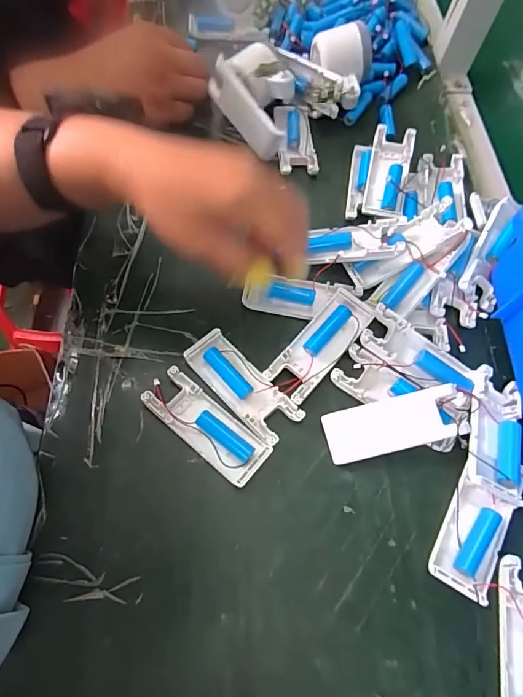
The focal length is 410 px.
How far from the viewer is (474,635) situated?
10.76 inches

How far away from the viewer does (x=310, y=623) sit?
269 millimetres

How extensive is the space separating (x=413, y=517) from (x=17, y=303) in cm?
124.2

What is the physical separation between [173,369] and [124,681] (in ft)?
0.70

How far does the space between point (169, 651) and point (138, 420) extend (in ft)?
0.53

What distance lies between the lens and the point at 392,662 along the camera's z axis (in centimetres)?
26.3

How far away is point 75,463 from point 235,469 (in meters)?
0.12

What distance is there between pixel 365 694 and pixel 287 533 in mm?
105

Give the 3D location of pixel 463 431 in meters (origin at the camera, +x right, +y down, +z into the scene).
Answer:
(0.153, 0.064, 0.323)

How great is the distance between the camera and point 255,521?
0.30 meters

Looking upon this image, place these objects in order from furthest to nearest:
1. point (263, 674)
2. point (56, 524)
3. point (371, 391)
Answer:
point (371, 391) > point (56, 524) > point (263, 674)

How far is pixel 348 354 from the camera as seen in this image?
1.181 ft

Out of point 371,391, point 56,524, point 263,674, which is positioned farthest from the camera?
point 371,391

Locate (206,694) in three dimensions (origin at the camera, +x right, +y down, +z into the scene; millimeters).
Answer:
(-35, 218, 244)

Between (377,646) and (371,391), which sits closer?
(377,646)

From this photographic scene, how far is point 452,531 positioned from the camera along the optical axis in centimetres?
30.4

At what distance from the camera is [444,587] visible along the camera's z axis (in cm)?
28.6

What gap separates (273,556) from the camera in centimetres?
28.9

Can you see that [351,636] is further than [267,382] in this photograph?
No

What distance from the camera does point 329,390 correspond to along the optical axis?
34.9 centimetres

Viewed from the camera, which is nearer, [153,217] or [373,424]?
[153,217]

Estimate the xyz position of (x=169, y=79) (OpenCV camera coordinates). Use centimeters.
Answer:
(-9.7, -28.0, 44.1)

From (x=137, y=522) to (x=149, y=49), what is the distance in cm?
45.0
